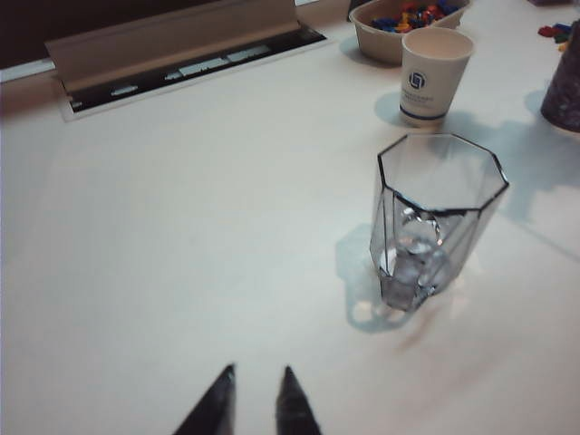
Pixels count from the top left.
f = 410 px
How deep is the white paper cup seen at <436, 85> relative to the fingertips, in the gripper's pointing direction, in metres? Approximately 0.369 m.
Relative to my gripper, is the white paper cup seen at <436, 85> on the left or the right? Right.
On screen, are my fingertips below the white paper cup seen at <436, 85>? Yes.
